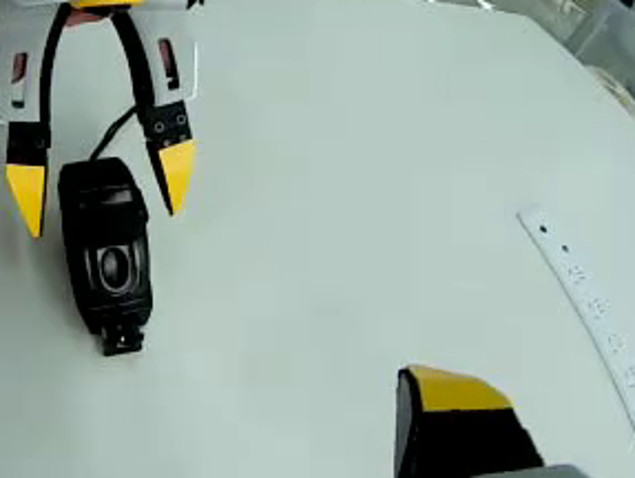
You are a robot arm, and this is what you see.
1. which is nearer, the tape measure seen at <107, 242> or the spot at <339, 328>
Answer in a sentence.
Of the tape measure seen at <107, 242> and the spot at <339, 328>, nearest the camera position is the tape measure seen at <107, 242>.
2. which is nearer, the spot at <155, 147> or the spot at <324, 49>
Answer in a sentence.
Of the spot at <155, 147> and the spot at <324, 49>, nearest the camera position is the spot at <155, 147>.
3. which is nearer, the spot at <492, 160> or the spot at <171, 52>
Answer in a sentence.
Of the spot at <492, 160> and the spot at <171, 52>, nearest the camera position is the spot at <171, 52>.
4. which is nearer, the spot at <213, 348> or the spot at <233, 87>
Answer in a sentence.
Of the spot at <213, 348> and the spot at <233, 87>, nearest the camera position is the spot at <213, 348>.
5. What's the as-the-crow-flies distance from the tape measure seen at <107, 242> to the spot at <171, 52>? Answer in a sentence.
The distance of the tape measure seen at <107, 242> from the spot at <171, 52> is about 10.3cm.
